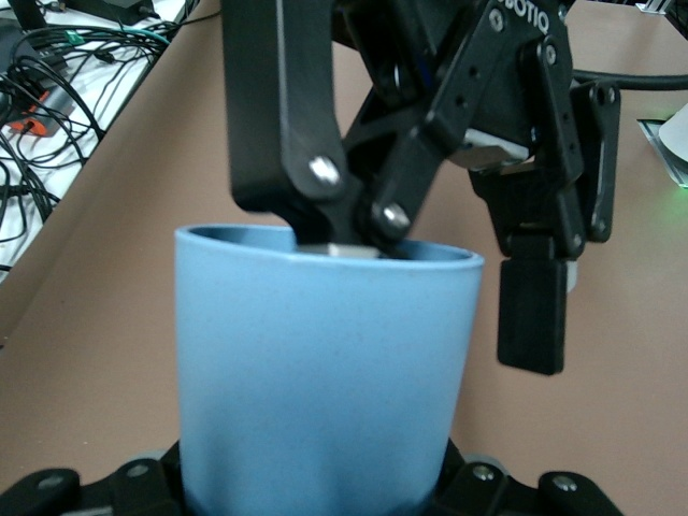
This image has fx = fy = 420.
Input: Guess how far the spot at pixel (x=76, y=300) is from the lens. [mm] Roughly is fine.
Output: Roughly 454 millimeters from the viewpoint.
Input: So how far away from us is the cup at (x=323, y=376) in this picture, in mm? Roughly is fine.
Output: Maybe 87 millimeters.
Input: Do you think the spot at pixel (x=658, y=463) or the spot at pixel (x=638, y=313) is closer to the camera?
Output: The spot at pixel (x=658, y=463), by the look of it.
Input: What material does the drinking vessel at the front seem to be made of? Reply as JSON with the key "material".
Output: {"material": "plastic"}
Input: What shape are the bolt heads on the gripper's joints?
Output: The bolt heads are round.
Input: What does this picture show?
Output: A black robotic gripper reaches over the rim of a light blue cup above a brown surface, with a tangle of cables off to the upper left.
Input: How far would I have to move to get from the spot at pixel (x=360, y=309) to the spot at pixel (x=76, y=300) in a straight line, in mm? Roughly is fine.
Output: About 476 millimeters apart.
